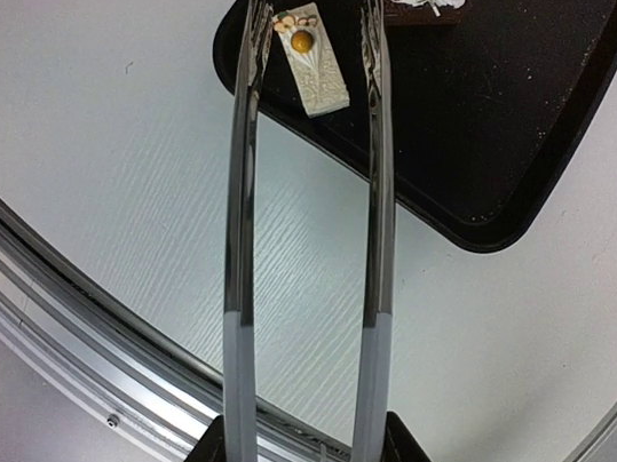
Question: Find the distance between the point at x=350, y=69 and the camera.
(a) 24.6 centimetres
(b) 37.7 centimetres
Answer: a

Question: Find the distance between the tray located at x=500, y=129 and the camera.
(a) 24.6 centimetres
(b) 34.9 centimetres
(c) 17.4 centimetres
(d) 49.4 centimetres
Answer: a

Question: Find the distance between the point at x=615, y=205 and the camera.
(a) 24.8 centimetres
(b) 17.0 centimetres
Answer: a

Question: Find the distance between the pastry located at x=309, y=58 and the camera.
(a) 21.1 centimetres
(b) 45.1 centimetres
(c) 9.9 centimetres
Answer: a

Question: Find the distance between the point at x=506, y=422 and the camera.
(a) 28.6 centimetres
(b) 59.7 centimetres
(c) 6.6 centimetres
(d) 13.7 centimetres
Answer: a

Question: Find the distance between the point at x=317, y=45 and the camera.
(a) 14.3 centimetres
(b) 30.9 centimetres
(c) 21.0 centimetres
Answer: c

